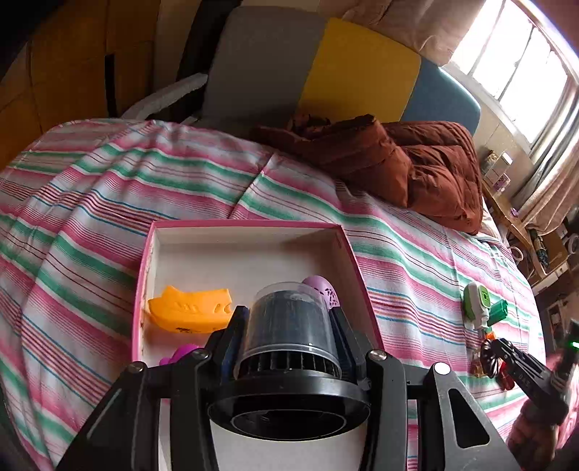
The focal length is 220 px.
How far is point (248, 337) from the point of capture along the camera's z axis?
3.43 inches

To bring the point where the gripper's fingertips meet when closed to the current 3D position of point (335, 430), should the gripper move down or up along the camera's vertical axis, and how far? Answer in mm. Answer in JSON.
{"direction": "down", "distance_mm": 34}

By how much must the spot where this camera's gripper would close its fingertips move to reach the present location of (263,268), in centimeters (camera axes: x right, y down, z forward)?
(-2.3, -2.1, 7.7)

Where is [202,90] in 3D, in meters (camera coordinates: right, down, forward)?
(-0.344, -0.651, 0.667)

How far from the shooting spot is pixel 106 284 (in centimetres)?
15.9

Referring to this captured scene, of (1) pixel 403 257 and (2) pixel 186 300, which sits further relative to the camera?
(1) pixel 403 257

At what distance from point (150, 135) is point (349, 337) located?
0.399 metres

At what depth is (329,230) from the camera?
0.223 m

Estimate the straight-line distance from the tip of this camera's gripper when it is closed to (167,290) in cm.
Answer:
9.1

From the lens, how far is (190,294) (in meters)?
0.152

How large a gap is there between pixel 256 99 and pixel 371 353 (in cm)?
87.4

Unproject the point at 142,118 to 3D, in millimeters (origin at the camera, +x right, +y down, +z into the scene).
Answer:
(-373, -345, 401)

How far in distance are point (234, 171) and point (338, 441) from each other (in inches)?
12.62

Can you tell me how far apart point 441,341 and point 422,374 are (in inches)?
8.58

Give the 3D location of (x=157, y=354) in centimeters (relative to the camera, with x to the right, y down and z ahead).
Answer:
(-10.2, 7.9, 13.9)

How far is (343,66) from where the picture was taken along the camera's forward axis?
1.823ft

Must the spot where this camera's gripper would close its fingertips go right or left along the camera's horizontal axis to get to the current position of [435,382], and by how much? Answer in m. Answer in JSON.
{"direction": "right", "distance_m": 0.051}

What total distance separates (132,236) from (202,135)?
21.8cm

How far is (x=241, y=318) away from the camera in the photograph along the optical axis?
0.101 meters

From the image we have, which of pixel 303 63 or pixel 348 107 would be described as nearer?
pixel 303 63

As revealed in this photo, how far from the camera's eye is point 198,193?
0.242 meters

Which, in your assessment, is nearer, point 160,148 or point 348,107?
point 160,148

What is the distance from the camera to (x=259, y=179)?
0.888ft

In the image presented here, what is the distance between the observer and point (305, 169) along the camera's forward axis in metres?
0.319

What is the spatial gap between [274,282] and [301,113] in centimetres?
74.2

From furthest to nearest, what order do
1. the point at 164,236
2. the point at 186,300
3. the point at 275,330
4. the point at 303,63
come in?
the point at 303,63 → the point at 164,236 → the point at 186,300 → the point at 275,330

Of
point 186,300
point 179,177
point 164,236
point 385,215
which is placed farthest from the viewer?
point 385,215
